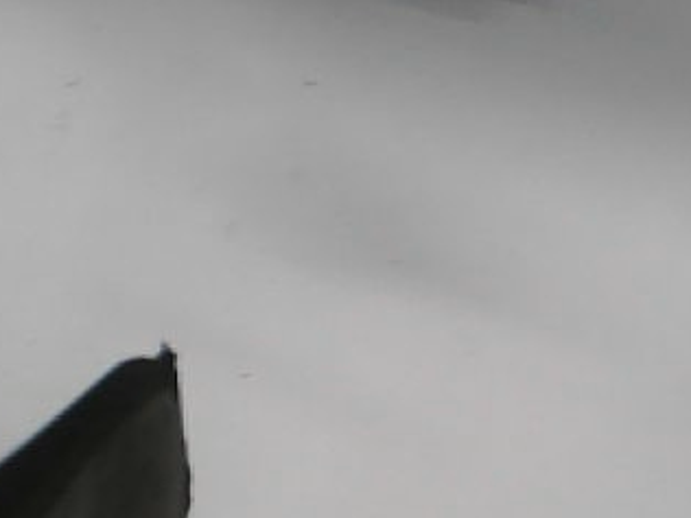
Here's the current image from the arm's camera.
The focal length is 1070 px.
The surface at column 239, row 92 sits 34.9 cm from the camera.
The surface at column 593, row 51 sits 30.6 cm from the camera.
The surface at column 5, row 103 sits 38.4 cm from the camera.
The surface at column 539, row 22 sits 31.5 cm from the camera.
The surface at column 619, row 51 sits 30.3 cm from the camera.
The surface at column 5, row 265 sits 36.5 cm from the camera.
